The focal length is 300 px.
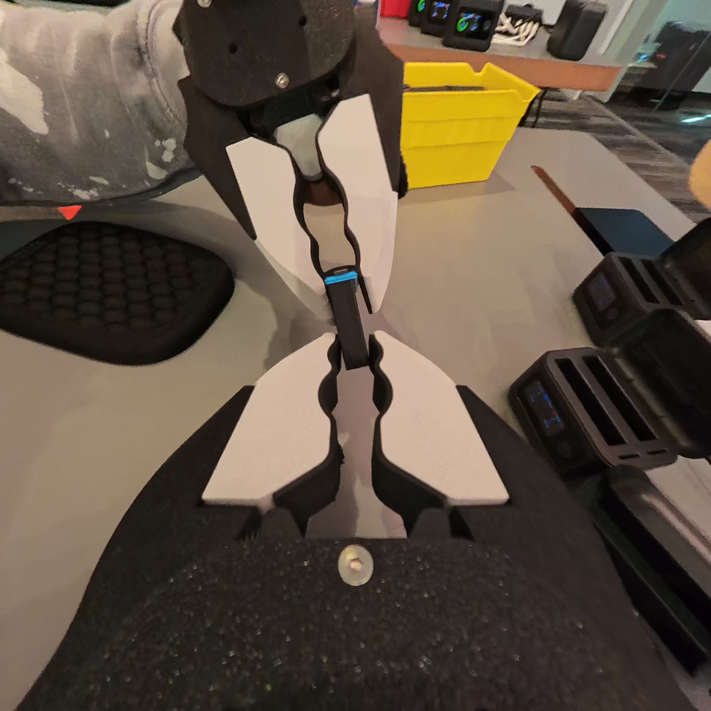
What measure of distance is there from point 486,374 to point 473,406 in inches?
6.62

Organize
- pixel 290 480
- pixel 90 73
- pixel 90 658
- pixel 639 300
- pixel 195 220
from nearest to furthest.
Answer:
1. pixel 90 658
2. pixel 290 480
3. pixel 90 73
4. pixel 639 300
5. pixel 195 220

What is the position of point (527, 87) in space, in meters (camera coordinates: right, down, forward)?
(0.198, -0.308, 0.343)

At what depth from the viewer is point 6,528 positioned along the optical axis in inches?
6.27

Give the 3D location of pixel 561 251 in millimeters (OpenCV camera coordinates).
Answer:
(235, -118, 341)

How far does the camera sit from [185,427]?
0.197 m

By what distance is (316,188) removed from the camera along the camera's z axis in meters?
0.179

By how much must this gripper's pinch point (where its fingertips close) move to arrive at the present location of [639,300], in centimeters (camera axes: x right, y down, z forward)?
(21.7, -3.4, 8.4)

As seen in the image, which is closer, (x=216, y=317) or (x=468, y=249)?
(x=216, y=317)

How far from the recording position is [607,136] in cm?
248.2

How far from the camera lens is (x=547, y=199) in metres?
0.409

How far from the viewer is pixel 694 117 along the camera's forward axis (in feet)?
9.758

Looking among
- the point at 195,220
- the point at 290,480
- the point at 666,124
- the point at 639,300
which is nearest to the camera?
the point at 290,480

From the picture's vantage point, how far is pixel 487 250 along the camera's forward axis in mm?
333

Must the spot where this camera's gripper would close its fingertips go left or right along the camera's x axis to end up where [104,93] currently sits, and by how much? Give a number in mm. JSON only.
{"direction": "left", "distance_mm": 164}

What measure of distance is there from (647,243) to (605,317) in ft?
0.694

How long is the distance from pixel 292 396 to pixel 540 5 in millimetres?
4507

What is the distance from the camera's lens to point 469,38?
1.520ft

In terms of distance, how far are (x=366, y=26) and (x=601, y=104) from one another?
14.594 ft

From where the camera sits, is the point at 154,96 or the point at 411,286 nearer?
the point at 154,96

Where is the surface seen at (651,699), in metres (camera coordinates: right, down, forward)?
(0.039, 0.046, 0.040)

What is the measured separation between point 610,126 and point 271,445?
399.1cm

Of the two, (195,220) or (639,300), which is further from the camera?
(195,220)

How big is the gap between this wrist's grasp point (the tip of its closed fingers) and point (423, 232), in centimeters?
25.4

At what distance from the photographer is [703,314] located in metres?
0.227

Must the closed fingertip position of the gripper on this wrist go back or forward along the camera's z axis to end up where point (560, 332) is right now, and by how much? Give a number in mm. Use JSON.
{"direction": "forward", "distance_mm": 127}

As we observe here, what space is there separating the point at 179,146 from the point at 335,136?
16.1 centimetres
